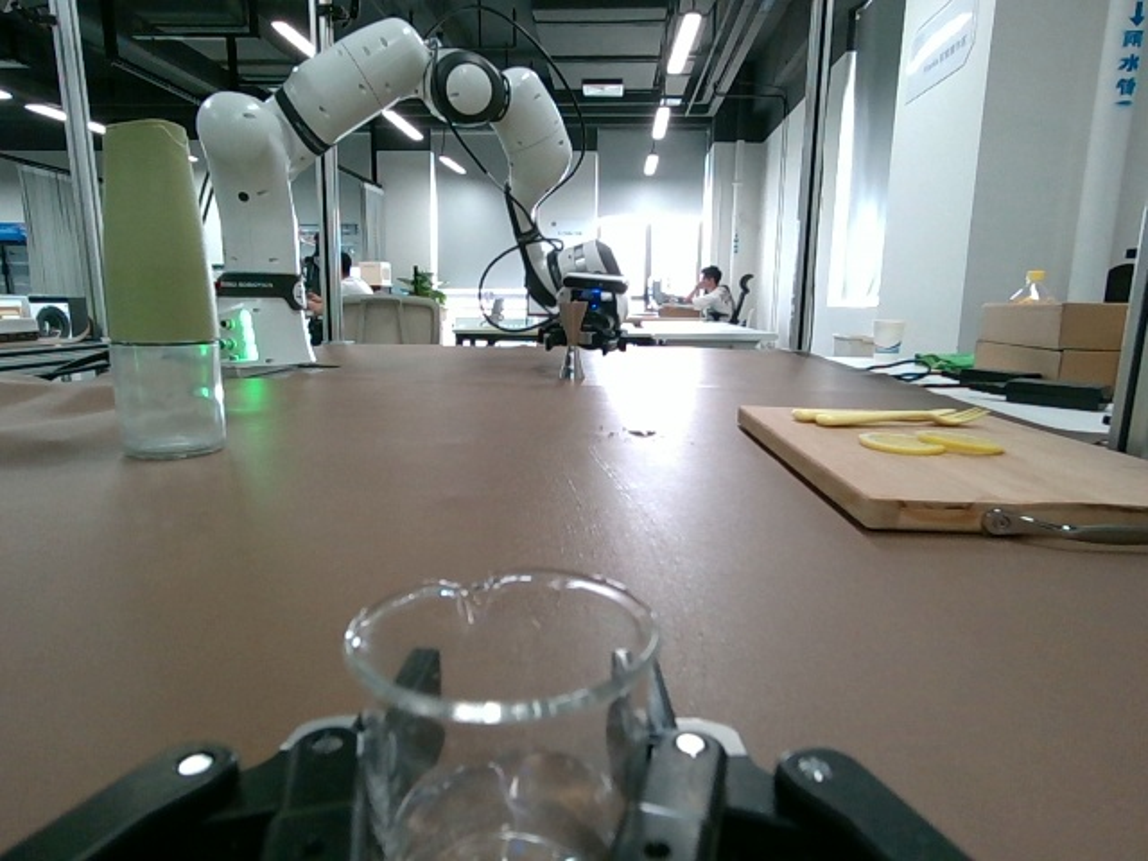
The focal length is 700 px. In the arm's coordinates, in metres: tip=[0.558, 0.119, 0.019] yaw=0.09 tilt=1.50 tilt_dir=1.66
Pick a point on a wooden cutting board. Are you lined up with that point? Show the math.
Wooden cutting board: pixel (1050, 476)
Going straight down, the gripper lands at: (533, 788)
Gap right in the picture ≈ 0.300 m
Gap up in the picture ≈ 0.255 m
Picture right, in the arm's axes = (cos(yaw), sin(yaw)) = (cos(0.09), sin(0.09)) = (0.996, 0.090)
Picture up, in the arm's axes = (-sin(yaw), cos(yaw)) = (-0.090, 0.996)
Move = gap right × picture right + gap up × picture up = 0.300 × (0.996, 0.090) + 0.255 × (-0.090, 0.996) = (0.276, 0.281) m
Target = tip + move = (0.558, 0.119) + (0.276, 0.281) = (0.834, 0.400) m
Length of the move = √(0.276² + 0.281²) = 0.394 m
Lined up (within 0.02 m)? 0.394 ≥ 0.02, so no
